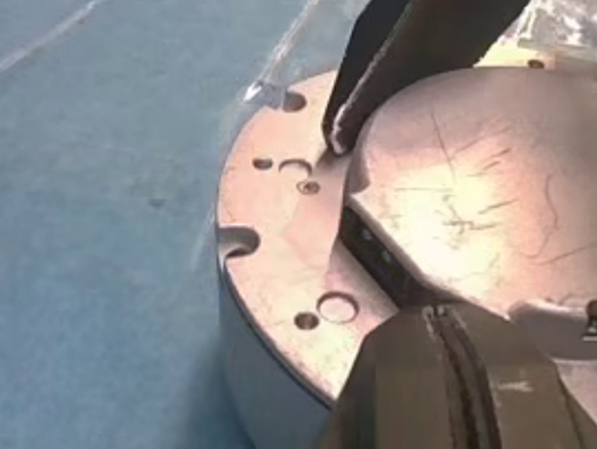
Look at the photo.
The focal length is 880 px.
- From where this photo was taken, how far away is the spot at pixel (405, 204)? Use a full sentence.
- The photo places the spot at pixel (405, 204) at a depth of 119 mm.
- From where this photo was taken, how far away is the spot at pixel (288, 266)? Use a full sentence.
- The photo places the spot at pixel (288, 266) at a depth of 119 mm.
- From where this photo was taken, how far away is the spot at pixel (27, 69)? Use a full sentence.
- The photo places the spot at pixel (27, 69) at a depth of 222 mm.
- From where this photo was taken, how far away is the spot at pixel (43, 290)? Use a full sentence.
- The photo places the spot at pixel (43, 290) at a depth of 165 mm.
